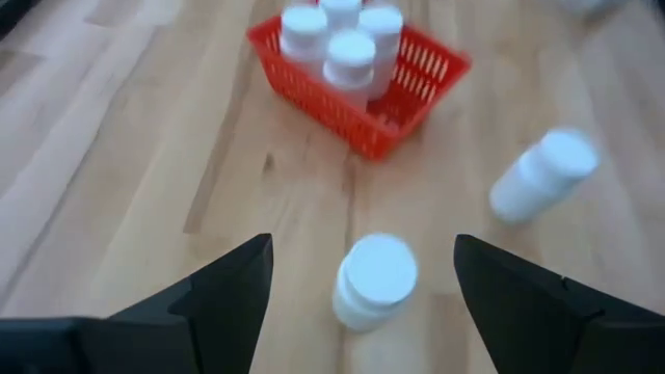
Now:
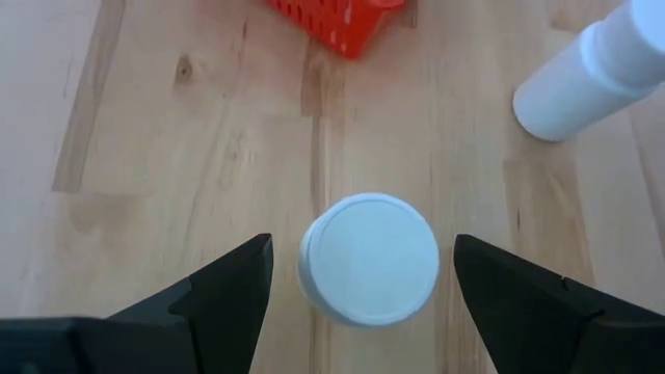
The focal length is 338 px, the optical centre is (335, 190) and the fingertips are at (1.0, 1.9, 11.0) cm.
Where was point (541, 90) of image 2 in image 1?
[504, 188]
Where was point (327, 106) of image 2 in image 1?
[359, 192]
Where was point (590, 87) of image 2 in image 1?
[530, 189]
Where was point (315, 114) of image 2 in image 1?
[350, 196]
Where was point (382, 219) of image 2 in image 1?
[387, 249]
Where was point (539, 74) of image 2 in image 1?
[503, 177]
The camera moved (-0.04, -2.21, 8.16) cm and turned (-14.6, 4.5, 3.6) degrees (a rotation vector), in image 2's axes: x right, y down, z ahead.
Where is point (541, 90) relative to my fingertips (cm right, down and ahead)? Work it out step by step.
Match in image 1: (504, 188)
Lens distortion: small
Corrected for the turn = (504, 188) rotated by (14.6, -4.5, -3.6) degrees = (474, 91)
Parallax in x = 474 - 541 = -67 px
Pixels from centre = 474 - 335 = 139 px
Depth = (focal length × move right - pixels from centre × move ahead) / parallax = (338 × (-0.04) - 139 × 8.16) / (-67) = (-13.52 - 1134.24) / (-67) = -1147.76 / (-67) = 17.1 cm
Right of the camera ≈ 10.6 cm
Down from the camera ≈ -5.1 cm
From the fingertips = (right, down, depth) - fingertips = (10.6, -5.1, 17.1) - (1.0, 1.9, 11.0) = (9.6, -7.0, 6.1) cm
If I closed now, would that point be between the fingertips? no
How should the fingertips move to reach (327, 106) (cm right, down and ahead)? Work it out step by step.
Match in image 1: (359, 192)
Lens distortion: small
Corrected for the turn = (359, 192) rotated by (14.6, -4.5, -3.6) degrees = (330, 103)
Parallax in x = 330 - 327 = 3 px, too small to triangulate
Estimated depth ≈ 17.9 cm
Right of the camera = (x - centre x) × depth / focal length = (327 - 335) × 17.9 / 338 = -0.4 cm
Down from the camera = (y - centre y) × depth / focal length = (106 - 190) × 17.9 / 338 = -4.4 cm
From the fingertips = (right, down, depth) - fingertips = (-0.4, -4.4, 17.9) - (1.0, 1.9, 11.0) = (-1.4, -6.3, 6.9) cm
If I closed now, would that point be between the fingertips? no
